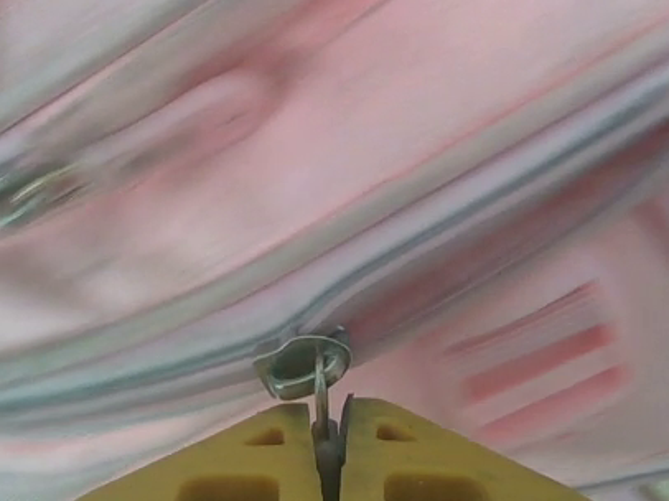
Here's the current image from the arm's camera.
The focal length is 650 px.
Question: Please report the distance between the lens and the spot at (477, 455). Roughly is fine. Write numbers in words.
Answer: Eight centimetres.

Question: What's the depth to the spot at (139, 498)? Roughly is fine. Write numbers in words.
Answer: Seven centimetres.

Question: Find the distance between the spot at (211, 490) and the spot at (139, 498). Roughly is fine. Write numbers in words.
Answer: One centimetre.

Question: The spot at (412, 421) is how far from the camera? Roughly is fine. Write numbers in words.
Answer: Nine centimetres.

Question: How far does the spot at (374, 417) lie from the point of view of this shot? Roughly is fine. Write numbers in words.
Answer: Nine centimetres.

